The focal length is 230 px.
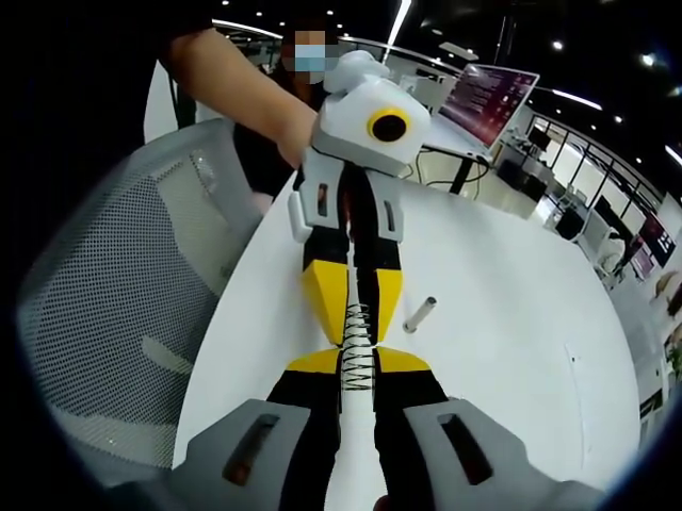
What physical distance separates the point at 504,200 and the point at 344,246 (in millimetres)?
4003

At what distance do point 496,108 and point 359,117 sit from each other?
0.46 m

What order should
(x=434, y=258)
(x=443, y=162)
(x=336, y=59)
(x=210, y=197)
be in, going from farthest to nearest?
(x=443, y=162), (x=434, y=258), (x=210, y=197), (x=336, y=59)

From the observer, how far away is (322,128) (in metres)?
0.13

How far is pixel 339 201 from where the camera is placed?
0.15 metres

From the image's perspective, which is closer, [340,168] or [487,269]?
[340,168]

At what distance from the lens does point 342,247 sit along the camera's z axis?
13.4 cm

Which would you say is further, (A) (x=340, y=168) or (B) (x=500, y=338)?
(B) (x=500, y=338)

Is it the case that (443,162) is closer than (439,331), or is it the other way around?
(439,331)

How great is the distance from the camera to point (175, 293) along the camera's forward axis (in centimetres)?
18.7

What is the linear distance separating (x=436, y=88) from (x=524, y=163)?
2.77 m

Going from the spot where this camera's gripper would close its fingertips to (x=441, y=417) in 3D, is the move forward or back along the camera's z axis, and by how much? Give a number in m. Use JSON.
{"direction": "back", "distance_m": 0.075}

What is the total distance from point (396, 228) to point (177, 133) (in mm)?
258

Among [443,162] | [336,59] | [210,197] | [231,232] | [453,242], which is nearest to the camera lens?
[336,59]

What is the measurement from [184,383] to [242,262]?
173 mm

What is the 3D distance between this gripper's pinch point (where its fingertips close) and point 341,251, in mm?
63

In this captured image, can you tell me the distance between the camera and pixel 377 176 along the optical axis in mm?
172

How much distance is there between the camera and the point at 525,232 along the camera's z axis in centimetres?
53.3

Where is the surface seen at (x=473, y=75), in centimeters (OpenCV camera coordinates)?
(36.1, -51.7, 43.6)

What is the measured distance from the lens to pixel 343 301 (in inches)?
4.85

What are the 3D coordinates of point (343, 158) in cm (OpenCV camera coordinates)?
(-0.5, -6.9, 15.7)

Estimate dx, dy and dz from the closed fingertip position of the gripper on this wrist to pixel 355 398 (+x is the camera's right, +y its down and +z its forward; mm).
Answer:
(0, 76, 54)

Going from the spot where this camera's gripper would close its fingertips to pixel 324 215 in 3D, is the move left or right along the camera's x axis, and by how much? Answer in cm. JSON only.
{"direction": "left", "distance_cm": 2.0}

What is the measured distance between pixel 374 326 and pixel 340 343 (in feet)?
0.08

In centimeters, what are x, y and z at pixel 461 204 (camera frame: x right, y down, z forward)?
(29.2, -12.2, 53.6)

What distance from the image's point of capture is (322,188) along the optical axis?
0.15 metres

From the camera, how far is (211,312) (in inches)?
9.29
